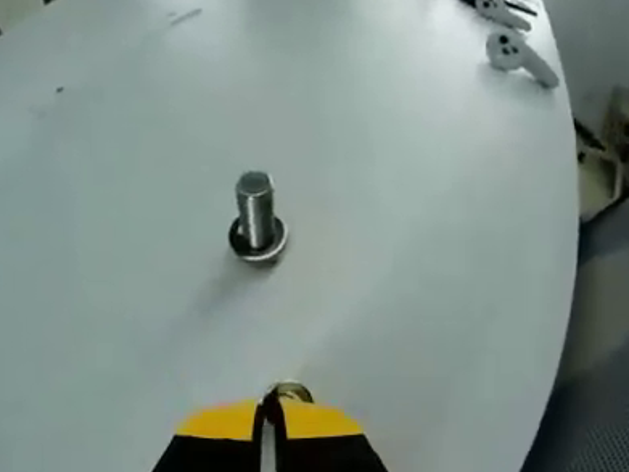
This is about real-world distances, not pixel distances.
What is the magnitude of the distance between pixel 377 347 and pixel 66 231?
24.6 cm

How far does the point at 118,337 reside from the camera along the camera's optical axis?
0.18 metres

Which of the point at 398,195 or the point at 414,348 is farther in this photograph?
the point at 398,195

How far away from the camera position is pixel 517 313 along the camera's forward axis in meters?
0.22

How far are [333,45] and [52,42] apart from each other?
49.7 cm

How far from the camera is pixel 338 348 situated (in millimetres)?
198

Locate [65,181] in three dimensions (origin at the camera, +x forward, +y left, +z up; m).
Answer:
(0.242, 0.219, 0.053)

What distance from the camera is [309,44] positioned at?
38.0 centimetres

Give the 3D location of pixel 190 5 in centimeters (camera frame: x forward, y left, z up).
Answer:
(44.9, 18.9, 39.1)

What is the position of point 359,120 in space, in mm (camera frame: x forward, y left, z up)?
(306, -44, 108)

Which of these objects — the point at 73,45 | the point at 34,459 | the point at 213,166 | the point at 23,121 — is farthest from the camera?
the point at 73,45

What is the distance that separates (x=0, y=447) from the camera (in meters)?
0.12

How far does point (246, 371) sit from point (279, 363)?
0.02 metres

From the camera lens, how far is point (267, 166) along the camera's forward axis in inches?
10.43

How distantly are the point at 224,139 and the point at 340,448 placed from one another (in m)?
0.26

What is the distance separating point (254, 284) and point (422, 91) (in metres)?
0.29

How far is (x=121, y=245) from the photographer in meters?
0.22

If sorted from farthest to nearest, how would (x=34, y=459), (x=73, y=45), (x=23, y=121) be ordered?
(x=73, y=45) > (x=23, y=121) > (x=34, y=459)

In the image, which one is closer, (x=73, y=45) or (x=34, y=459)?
(x=34, y=459)

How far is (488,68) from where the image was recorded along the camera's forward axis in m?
0.41

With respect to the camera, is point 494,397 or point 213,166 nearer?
point 494,397

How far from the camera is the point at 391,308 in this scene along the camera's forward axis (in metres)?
0.21

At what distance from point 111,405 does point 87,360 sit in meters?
0.04
